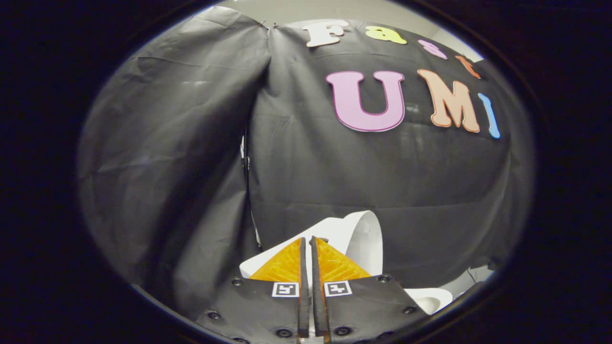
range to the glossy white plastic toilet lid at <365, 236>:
381mm
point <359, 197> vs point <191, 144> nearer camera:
point <191, 144>
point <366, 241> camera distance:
383mm
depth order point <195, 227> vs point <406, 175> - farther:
point <406, 175>
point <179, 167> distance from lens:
303mm
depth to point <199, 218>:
372mm
